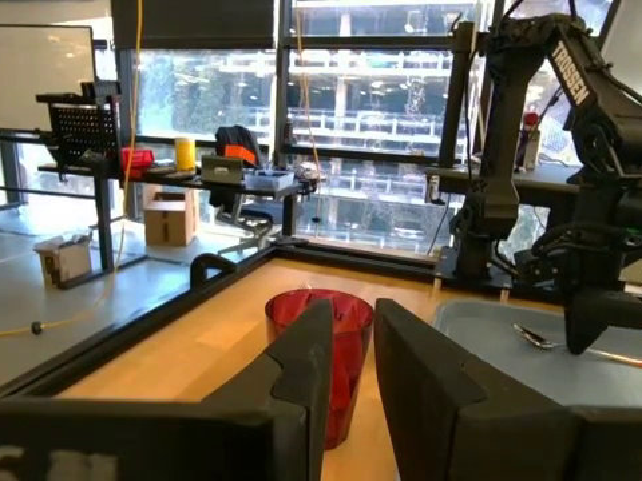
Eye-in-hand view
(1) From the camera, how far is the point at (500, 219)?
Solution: The depth is 0.68 metres.
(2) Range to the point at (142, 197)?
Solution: Close to 3.12 metres.
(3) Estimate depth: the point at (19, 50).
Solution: It's roughly 2.98 metres from the lens.
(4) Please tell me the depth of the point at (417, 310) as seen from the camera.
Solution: The camera is 0.66 metres from the point at (417, 310).
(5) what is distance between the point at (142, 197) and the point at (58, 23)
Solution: About 1.42 metres, straight-line.
